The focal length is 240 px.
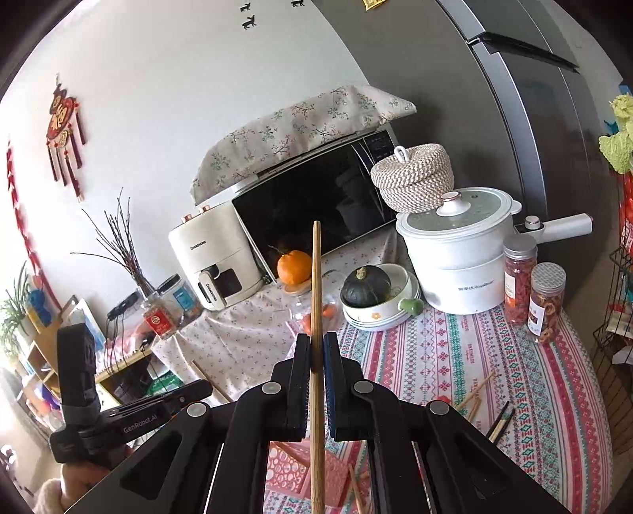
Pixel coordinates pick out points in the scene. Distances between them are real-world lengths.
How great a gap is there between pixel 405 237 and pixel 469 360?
0.235 meters

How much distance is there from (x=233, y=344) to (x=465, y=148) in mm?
911

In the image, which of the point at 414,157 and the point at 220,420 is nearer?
the point at 220,420

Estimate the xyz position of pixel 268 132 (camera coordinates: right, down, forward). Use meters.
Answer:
(-0.116, -0.339, 0.488)

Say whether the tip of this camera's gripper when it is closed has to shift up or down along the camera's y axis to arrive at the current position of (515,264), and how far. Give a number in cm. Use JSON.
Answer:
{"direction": "up", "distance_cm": 5.6}

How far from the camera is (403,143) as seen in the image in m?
0.639

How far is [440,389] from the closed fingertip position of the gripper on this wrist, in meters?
0.285

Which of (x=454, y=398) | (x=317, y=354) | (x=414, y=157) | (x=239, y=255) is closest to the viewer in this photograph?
(x=317, y=354)

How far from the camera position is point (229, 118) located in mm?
730

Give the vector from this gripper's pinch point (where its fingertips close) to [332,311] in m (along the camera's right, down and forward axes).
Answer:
(0.032, 0.045, 0.458)

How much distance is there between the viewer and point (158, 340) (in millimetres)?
712

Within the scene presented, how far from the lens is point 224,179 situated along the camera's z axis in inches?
19.20

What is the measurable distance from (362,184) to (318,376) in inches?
22.80

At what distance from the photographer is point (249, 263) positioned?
2.336ft

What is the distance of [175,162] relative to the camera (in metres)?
0.746

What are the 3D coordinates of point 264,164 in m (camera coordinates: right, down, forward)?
(-0.123, -0.259, 0.506)

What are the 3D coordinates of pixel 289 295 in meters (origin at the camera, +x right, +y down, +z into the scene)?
(-0.064, 0.041, 0.548)

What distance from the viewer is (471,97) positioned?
1.207ft

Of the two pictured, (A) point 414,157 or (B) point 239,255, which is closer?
(A) point 414,157

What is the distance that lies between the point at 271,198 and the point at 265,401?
55.3 cm

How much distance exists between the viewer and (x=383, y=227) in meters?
0.680

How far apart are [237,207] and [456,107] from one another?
624 millimetres

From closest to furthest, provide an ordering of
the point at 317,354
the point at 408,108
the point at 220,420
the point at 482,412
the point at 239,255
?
the point at 220,420
the point at 317,354
the point at 482,412
the point at 408,108
the point at 239,255

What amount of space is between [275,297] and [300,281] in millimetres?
210

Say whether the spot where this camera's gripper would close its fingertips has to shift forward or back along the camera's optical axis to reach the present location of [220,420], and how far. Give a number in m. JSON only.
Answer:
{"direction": "back", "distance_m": 0.065}

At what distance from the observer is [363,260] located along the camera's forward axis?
0.699m
